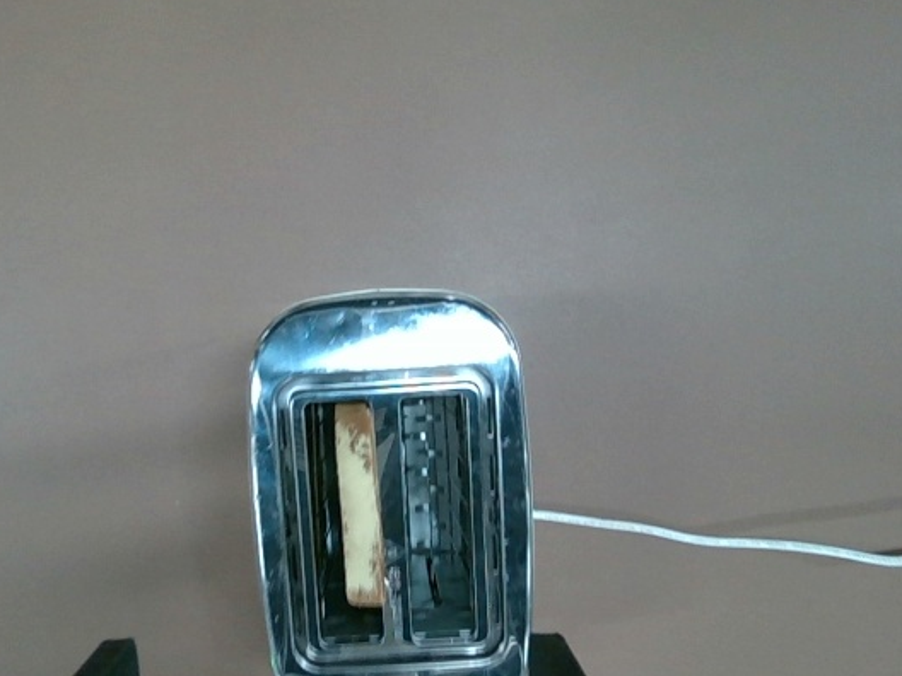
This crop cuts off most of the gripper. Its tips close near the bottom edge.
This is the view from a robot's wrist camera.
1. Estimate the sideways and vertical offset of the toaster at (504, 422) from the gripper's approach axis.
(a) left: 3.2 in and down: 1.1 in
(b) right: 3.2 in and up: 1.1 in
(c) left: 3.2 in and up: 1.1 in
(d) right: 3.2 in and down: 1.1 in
b
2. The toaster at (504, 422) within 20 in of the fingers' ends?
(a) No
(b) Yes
b
